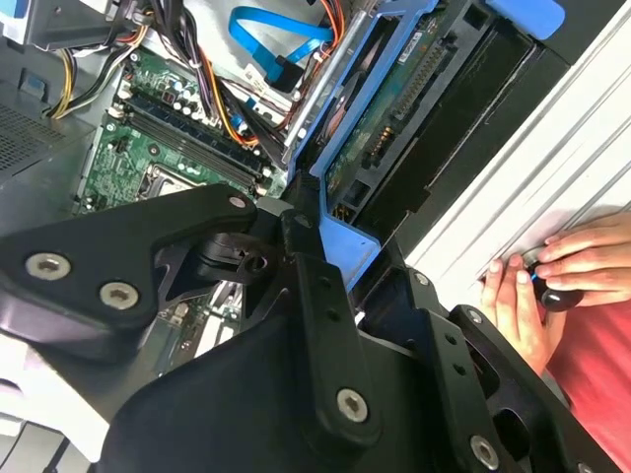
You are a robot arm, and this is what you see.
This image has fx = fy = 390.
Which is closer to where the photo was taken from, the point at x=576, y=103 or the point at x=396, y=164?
the point at x=396, y=164
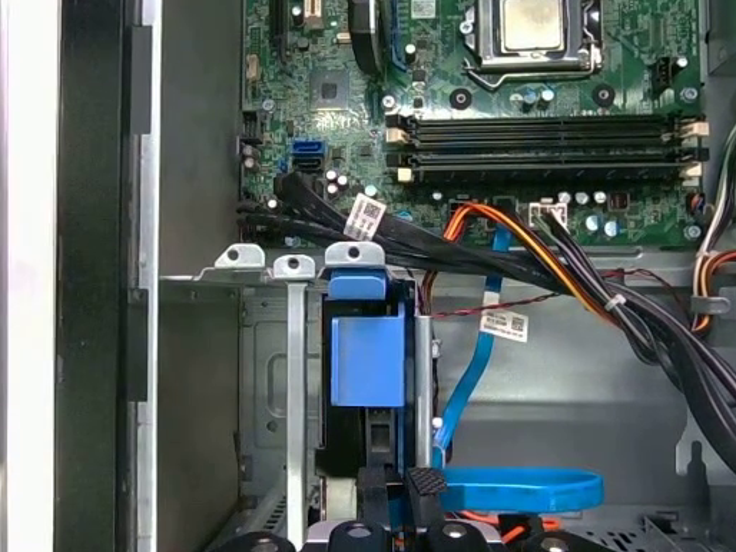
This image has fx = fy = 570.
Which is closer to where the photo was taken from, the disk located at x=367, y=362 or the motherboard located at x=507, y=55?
the disk
